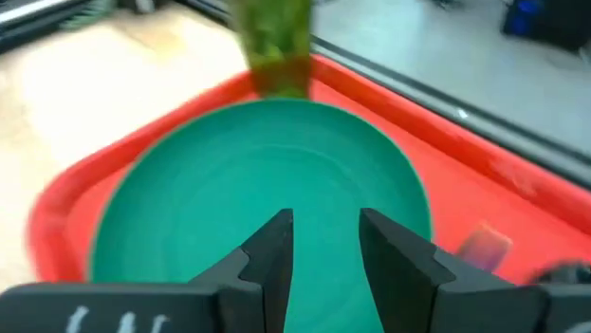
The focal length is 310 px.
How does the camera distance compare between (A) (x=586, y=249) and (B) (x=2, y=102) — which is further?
(B) (x=2, y=102)

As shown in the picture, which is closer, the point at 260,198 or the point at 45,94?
the point at 260,198

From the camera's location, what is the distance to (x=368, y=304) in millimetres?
200

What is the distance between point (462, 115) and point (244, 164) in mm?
227

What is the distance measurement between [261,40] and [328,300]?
22.4 cm

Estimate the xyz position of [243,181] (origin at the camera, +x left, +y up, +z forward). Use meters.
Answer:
(0.049, -0.014, 0.288)

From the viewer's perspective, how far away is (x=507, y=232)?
242 millimetres

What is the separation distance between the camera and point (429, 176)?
0.925ft

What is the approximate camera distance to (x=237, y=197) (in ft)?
0.909

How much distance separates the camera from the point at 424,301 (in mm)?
62

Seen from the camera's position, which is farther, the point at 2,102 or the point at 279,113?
the point at 2,102

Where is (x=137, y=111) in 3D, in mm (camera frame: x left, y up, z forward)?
(199, 69, 382)

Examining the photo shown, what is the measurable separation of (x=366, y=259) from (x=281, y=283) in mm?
33

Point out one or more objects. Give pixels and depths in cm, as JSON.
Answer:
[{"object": "plate", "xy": [266, 185], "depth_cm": 28.2}]

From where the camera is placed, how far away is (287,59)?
299mm

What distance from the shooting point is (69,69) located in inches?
18.02

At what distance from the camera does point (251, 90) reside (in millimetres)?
388

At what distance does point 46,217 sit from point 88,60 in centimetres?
30.7
